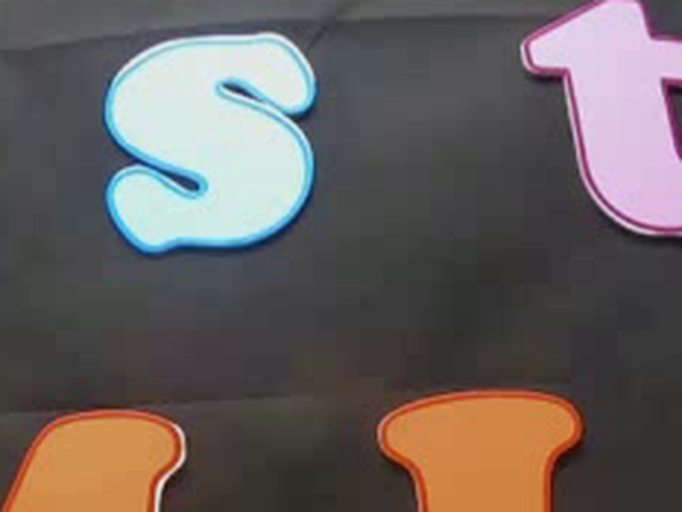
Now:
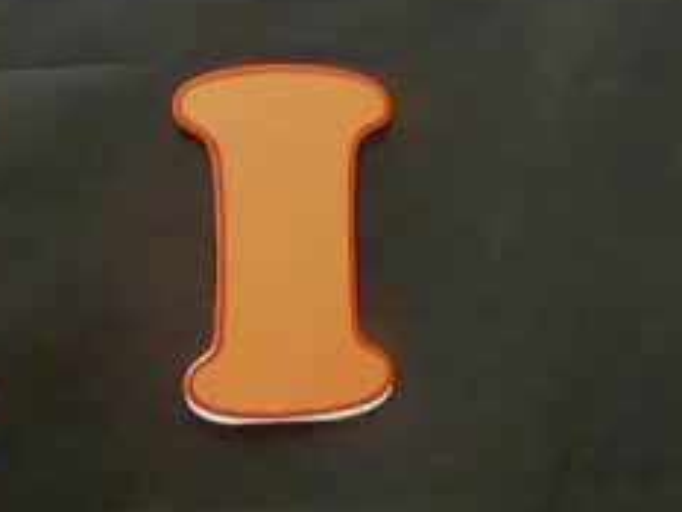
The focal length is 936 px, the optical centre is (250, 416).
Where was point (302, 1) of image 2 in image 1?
[492, 317]
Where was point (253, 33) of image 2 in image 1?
[448, 356]
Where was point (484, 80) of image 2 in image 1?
[665, 384]
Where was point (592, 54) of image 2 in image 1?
out of view
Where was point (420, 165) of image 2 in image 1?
[608, 476]
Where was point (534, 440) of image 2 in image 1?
out of view
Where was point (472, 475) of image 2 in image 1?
out of view
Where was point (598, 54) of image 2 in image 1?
out of view
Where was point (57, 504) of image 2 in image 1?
out of view
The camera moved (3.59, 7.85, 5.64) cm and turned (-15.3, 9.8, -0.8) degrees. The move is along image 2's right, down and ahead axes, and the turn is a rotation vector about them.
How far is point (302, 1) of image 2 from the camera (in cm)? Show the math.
Match in image 1: (492, 317)
Lens distortion: too large to triangulate
Depth ≈ 67.5 cm
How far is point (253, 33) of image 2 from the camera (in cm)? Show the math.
Match in image 1: (448, 356)
Lens distortion: too large to triangulate
Depth ≈ 67.4 cm
